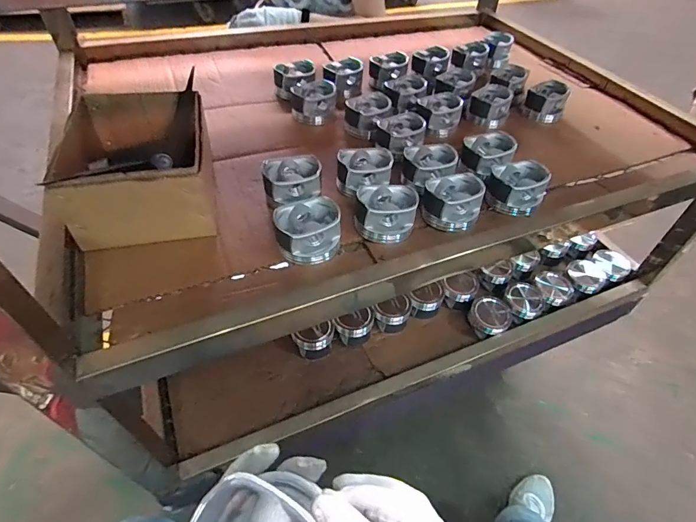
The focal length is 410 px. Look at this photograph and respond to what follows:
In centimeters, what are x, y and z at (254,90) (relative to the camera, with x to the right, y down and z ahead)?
(-17.8, -32.8, 79.1)

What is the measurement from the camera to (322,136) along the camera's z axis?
685 mm

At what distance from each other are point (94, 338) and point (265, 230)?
0.215 m

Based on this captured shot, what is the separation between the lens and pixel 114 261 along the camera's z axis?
467 mm

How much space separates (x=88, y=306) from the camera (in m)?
0.432

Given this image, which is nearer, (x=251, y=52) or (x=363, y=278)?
(x=363, y=278)

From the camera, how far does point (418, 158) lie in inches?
23.10

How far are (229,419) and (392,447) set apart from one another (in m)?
0.619

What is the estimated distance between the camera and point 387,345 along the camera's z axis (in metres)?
0.750

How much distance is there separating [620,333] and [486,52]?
1.080 meters

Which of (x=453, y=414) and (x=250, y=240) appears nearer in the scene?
(x=250, y=240)

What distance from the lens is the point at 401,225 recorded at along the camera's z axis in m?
0.504

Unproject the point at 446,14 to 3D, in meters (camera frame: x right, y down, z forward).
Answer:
(0.252, -0.628, 1.024)

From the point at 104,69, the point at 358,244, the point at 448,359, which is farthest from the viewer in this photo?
the point at 104,69

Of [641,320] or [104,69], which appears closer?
[104,69]

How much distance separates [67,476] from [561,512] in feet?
4.136

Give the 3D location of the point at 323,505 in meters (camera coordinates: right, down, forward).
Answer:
(-0.014, 0.137, 0.228)

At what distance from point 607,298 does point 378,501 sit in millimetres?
767

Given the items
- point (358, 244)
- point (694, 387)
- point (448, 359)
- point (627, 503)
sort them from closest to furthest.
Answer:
point (358, 244), point (448, 359), point (627, 503), point (694, 387)

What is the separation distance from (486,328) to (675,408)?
2.971 feet

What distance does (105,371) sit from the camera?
0.355 meters

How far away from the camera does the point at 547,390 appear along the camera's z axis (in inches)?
47.50

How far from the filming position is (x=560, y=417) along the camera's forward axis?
3.800 feet
